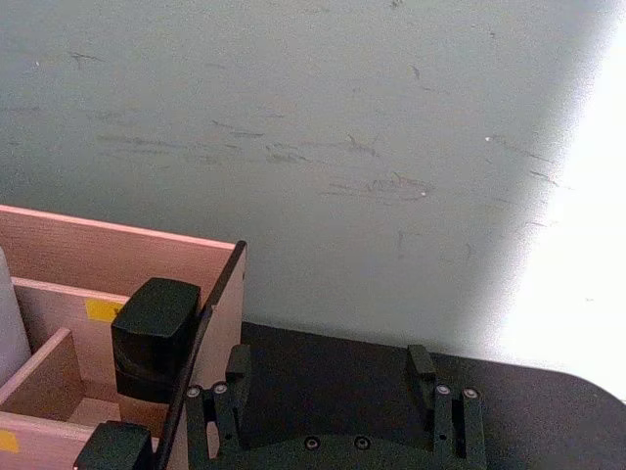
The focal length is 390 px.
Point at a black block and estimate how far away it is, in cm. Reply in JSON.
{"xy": [155, 337], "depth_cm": 15.3}
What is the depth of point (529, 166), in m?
0.304
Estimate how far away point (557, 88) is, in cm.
27.7
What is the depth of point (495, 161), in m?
0.304
